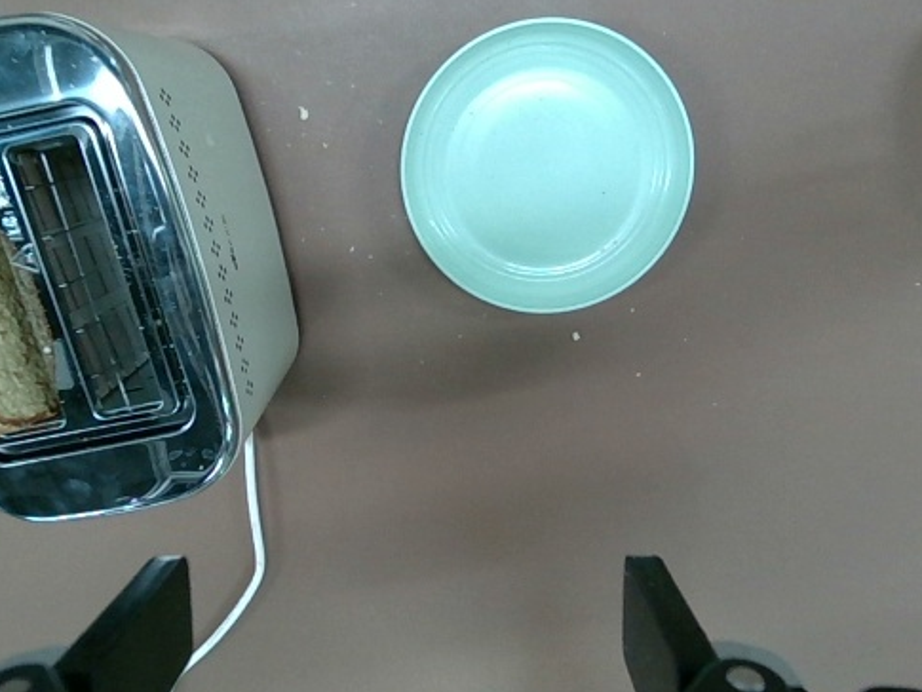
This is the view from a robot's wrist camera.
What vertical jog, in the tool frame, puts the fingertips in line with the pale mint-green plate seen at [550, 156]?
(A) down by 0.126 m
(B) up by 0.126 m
(B) up by 0.126 m
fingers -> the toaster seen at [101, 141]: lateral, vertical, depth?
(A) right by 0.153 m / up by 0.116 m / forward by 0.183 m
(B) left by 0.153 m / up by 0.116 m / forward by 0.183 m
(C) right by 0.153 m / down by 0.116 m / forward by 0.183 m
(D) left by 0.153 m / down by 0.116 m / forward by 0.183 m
(B) left by 0.153 m / up by 0.116 m / forward by 0.183 m
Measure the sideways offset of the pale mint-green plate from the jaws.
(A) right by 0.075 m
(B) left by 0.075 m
(A) right by 0.075 m
